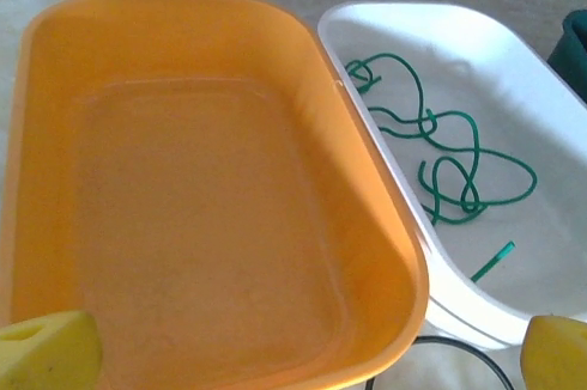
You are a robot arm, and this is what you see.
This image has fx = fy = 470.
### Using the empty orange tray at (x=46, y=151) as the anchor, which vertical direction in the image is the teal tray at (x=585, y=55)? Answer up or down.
up

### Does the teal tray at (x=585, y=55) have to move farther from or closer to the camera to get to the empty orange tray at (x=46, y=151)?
closer

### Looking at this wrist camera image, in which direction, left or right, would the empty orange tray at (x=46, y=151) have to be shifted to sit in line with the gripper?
right

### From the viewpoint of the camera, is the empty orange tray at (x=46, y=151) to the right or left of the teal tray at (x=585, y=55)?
left

